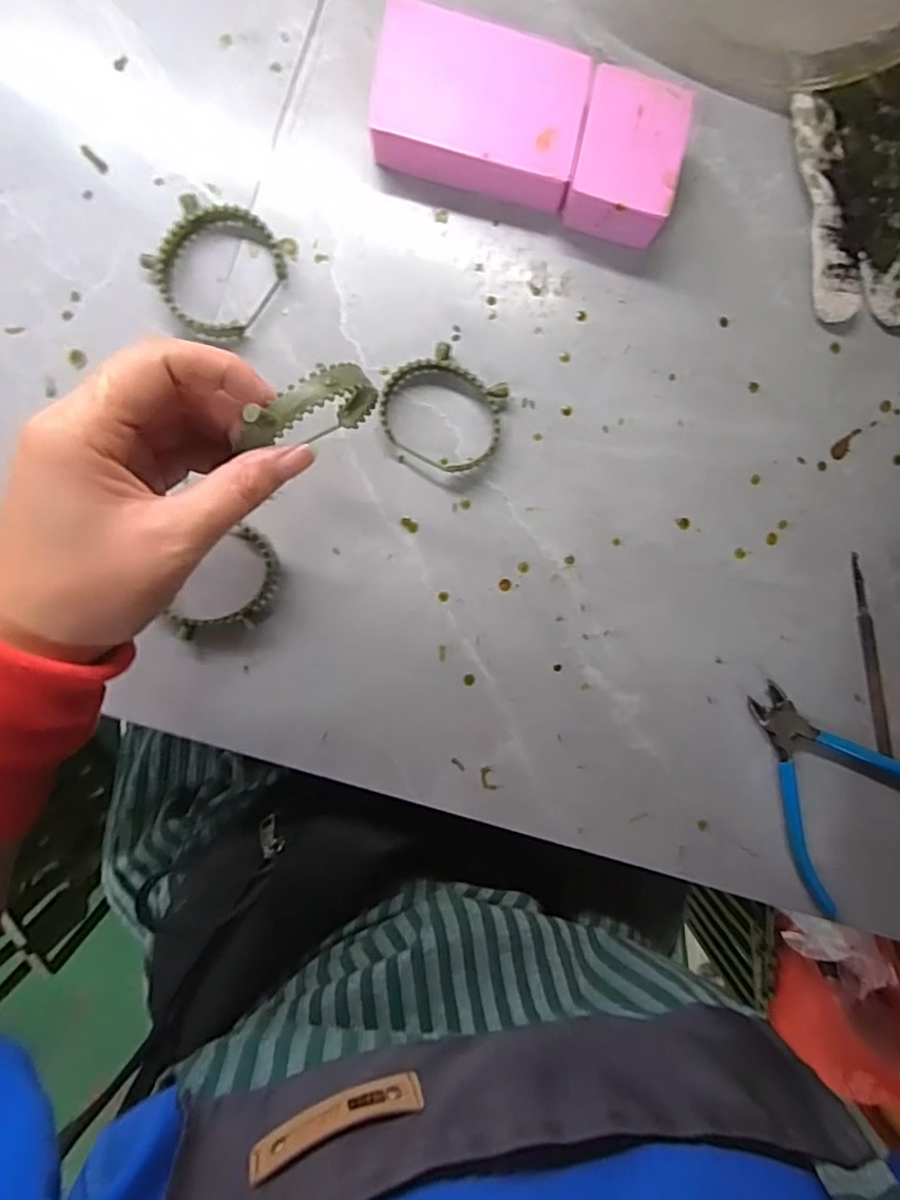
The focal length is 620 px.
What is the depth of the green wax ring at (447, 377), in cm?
35.2
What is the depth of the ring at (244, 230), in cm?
33.2
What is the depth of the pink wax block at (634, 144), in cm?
34.3
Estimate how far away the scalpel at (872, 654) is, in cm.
39.9
